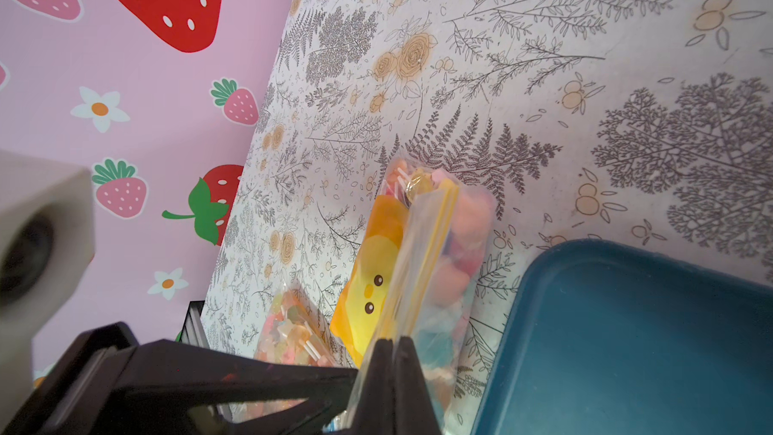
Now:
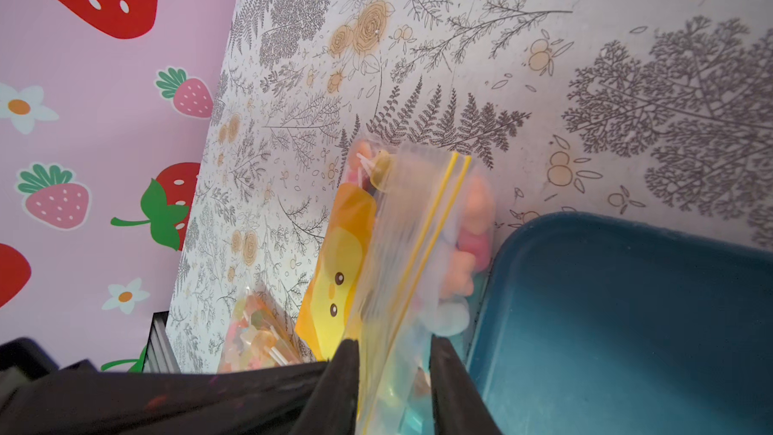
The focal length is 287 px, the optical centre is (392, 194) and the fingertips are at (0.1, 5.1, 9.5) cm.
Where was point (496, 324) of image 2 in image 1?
[521, 336]
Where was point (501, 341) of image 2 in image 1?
[525, 352]
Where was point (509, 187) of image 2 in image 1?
[539, 212]
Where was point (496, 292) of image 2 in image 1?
[523, 308]
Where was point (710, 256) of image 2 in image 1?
[725, 289]
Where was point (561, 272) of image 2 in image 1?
[584, 293]
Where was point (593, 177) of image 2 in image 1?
[618, 209]
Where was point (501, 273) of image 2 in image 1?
[528, 290]
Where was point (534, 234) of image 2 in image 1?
[561, 257]
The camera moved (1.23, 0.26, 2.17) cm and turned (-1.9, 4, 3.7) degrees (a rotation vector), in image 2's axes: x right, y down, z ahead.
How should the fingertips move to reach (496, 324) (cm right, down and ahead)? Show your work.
Same point in image 1: (521, 336)
Lens distortion: small, but non-square pixels can throw off triangulation
Depth by eye: about 14.6 cm
Right of the camera: about 5.3 cm
Down from the camera: about 6.2 cm
From the fingertips = (right, down, depth) - fingertips = (5.3, 6.2, 14.6) - (0.1, 5.1, 9.5) = (5.2, 1.1, 5.1) cm
Between the fingers? no
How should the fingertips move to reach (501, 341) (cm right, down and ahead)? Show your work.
Same point in image 1: (525, 352)
Lens distortion: small, but non-square pixels can throw off triangulation
Depth by eye: about 14.5 cm
Right of the camera: about 5.5 cm
Down from the camera: about 7.0 cm
From the fingertips = (right, down, depth) - fingertips = (5.5, 7.0, 14.5) - (0.1, 5.1, 9.5) = (5.4, 1.9, 5.0) cm
Between the fingers? no
